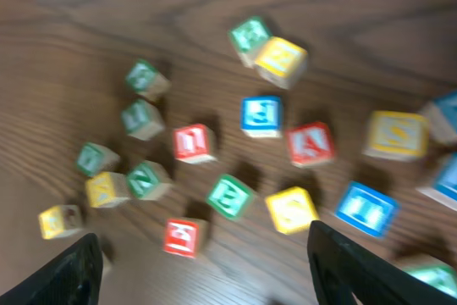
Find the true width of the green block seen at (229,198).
~3.2 centimetres
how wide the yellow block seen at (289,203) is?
~3.3 centimetres
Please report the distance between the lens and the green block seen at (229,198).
~23.8 centimetres
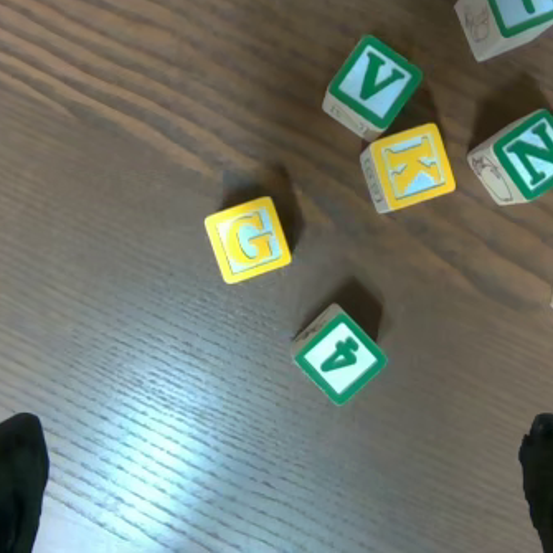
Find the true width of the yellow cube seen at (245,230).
~2.9 centimetres
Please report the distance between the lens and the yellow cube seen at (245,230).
~22.6 centimetres
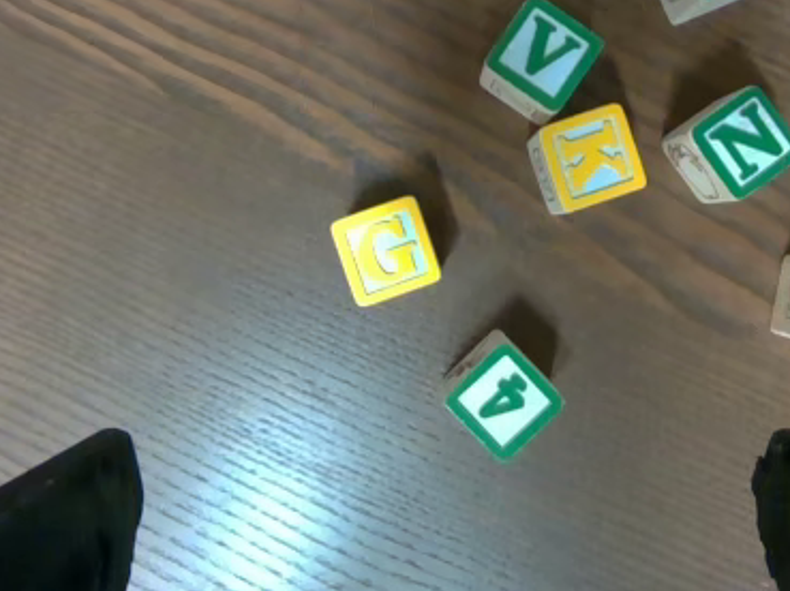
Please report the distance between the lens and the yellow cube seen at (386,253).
~23.2 centimetres
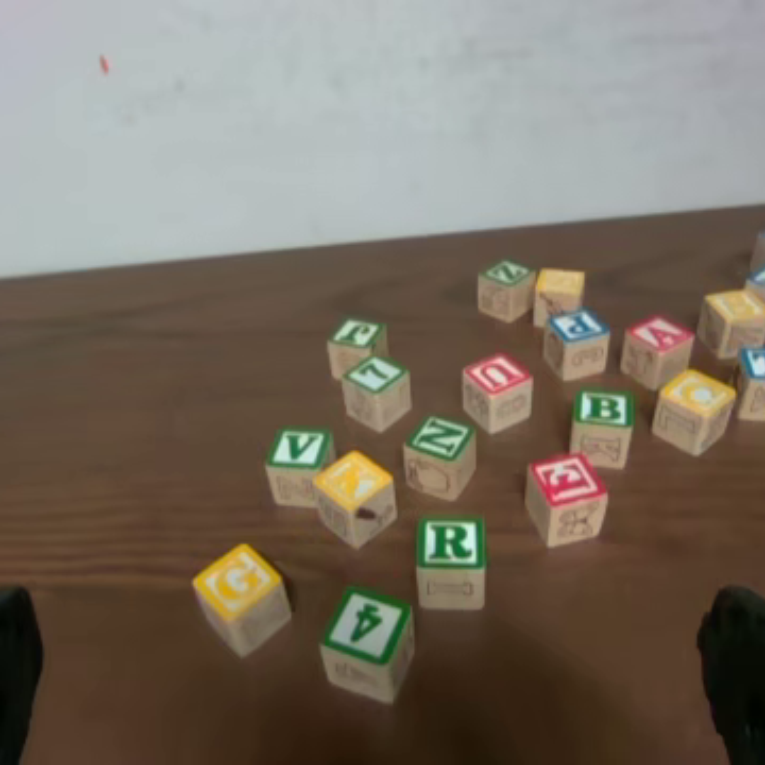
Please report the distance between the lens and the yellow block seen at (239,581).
~30.4 centimetres
